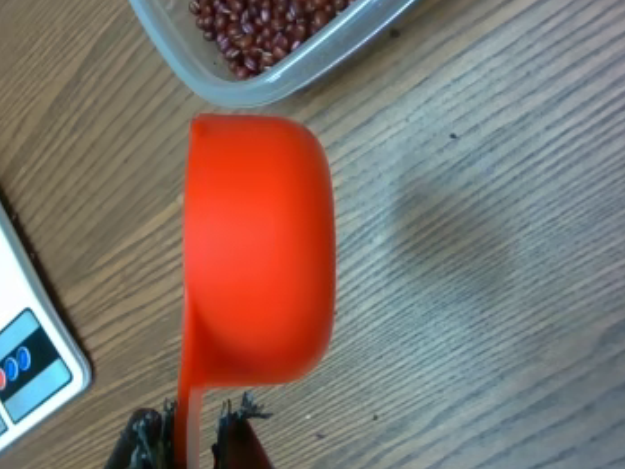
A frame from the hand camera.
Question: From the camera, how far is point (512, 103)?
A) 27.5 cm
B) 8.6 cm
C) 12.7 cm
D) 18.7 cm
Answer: A) 27.5 cm

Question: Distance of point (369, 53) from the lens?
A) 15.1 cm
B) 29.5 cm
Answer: B) 29.5 cm

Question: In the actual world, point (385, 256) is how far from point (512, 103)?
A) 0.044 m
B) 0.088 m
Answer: B) 0.088 m

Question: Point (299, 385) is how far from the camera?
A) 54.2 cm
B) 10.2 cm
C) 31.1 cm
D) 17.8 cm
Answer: C) 31.1 cm

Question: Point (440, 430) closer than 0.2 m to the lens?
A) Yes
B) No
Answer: B) No

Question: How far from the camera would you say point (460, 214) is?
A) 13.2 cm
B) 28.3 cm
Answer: B) 28.3 cm

